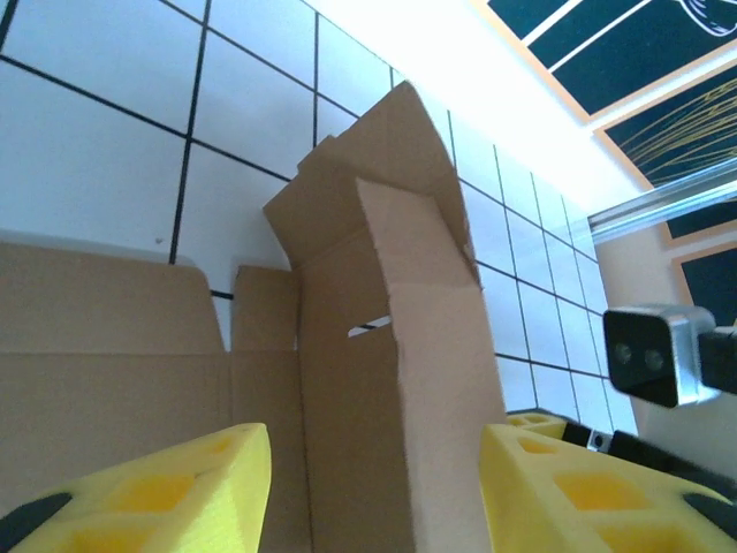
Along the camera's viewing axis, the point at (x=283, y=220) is 30.3 centimetres out.
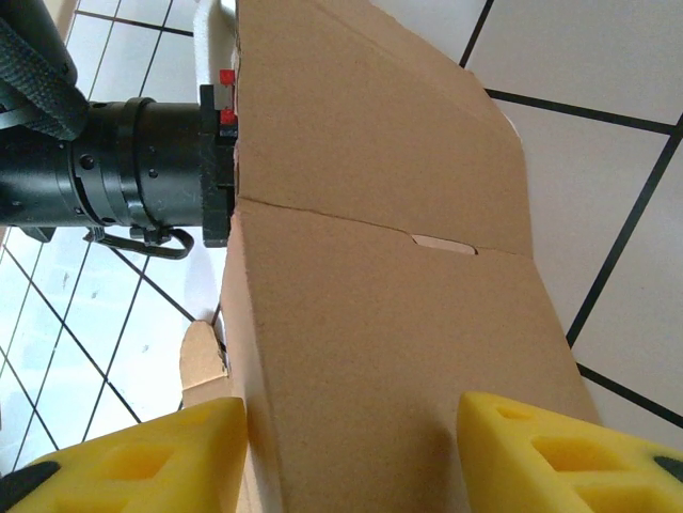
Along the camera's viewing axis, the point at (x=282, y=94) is 10.1 centimetres out.
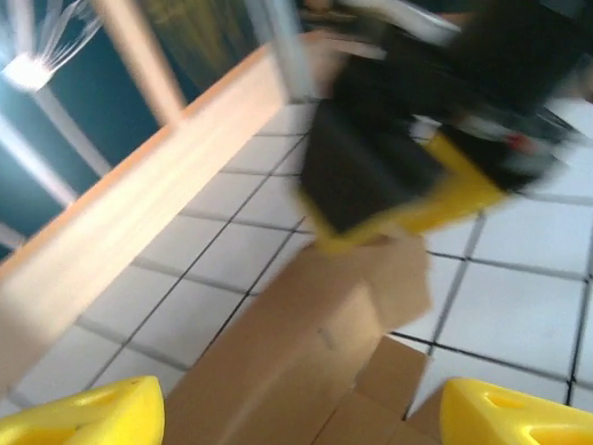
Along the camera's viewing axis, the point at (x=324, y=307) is 25.6 centimetres out.
